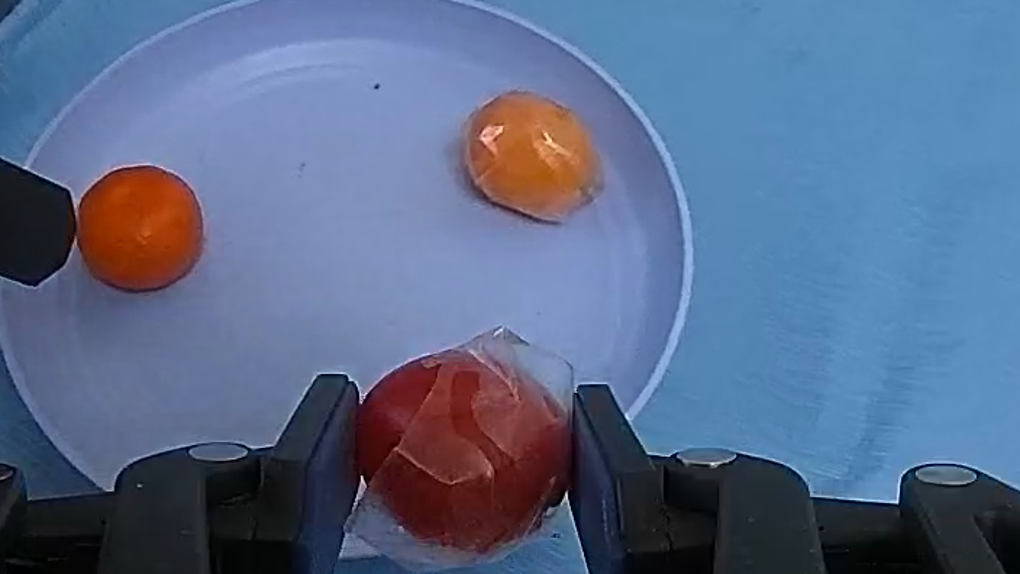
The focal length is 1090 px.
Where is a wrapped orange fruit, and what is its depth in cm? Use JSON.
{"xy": [531, 152], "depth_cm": 31.8}
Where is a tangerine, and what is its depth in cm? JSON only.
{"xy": [136, 225], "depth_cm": 29.7}
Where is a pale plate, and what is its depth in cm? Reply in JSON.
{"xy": [328, 81], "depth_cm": 36.2}
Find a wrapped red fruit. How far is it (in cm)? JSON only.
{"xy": [462, 450], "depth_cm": 12.6}
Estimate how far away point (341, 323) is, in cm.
30.5
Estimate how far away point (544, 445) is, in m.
0.128
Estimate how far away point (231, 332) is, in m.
0.302
